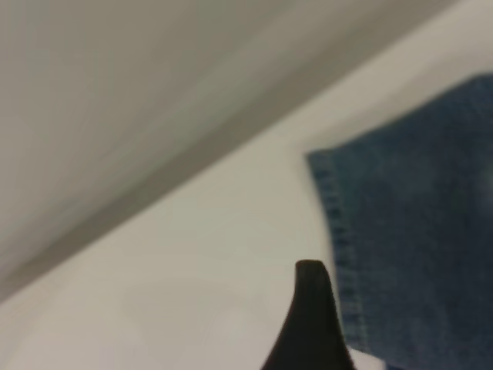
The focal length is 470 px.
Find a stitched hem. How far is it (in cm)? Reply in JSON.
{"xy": [320, 163], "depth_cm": 38.2}
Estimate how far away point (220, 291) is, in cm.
41.9
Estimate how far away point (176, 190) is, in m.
0.43
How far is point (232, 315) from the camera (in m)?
0.41
